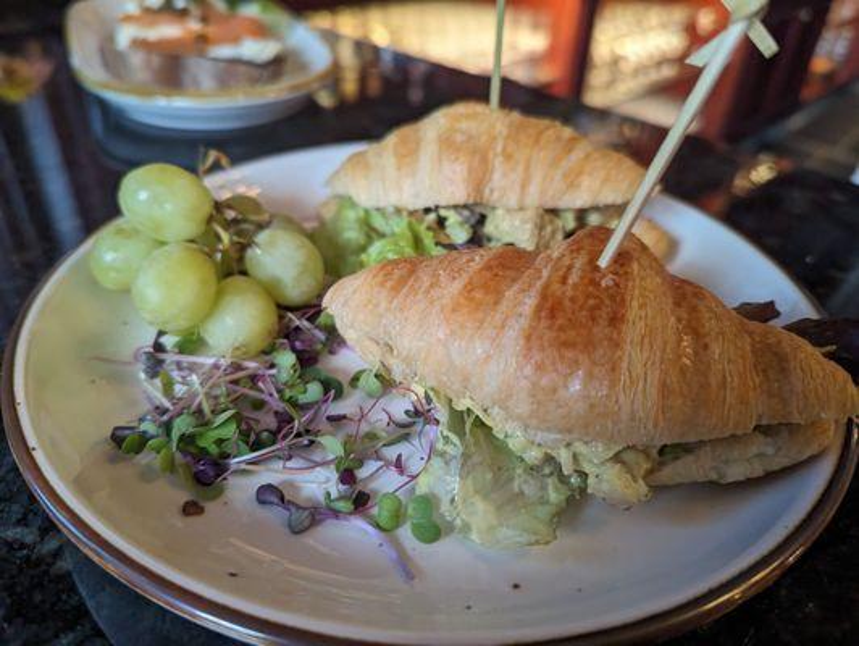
### Could you tell me whether the grape cluster would fit into a gap 2.7 cm wide? (yes/no)
no

### Could you tell me whether the green grape @ 165,202 would fit into a gap 1 cm wide? (yes/no)
no

### Which is the more distant of the flaky croissant crust @ 586,344 and the green grape @ 165,202?
the green grape

